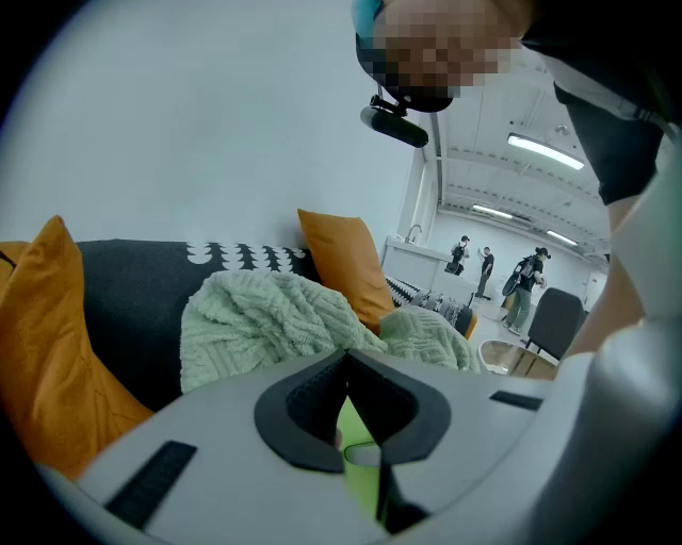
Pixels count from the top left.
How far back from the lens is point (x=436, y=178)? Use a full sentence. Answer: The camera sees point (x=436, y=178) at a depth of 319.3 centimeters.
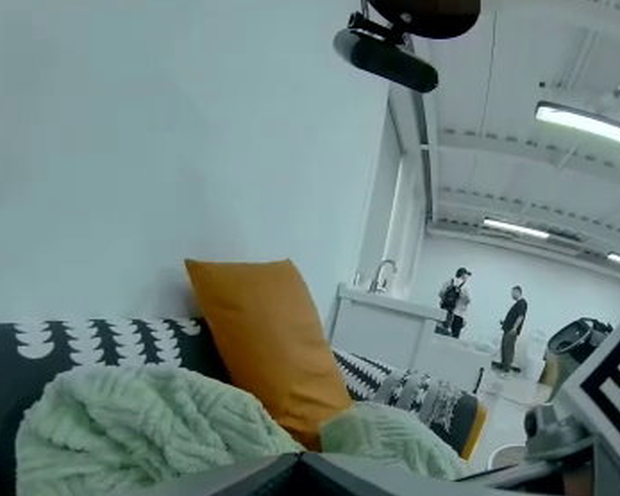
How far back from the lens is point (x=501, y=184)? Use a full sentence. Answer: The camera sees point (x=501, y=184) at a depth of 378.7 centimeters.
